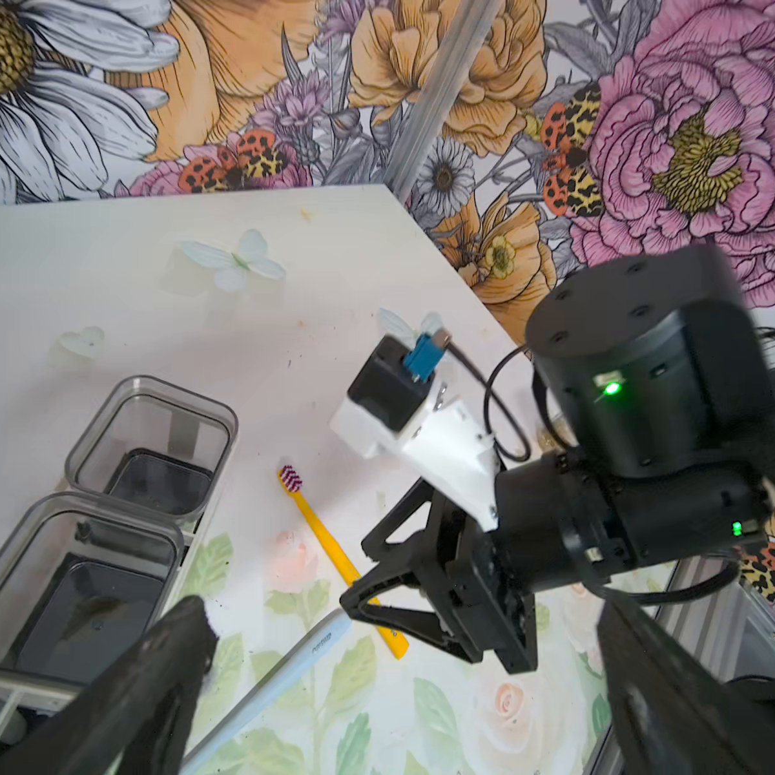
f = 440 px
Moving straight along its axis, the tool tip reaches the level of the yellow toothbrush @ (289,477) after 9.7 inches.
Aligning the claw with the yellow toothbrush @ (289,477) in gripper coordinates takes 4.2 inches left and 6.5 inches down.
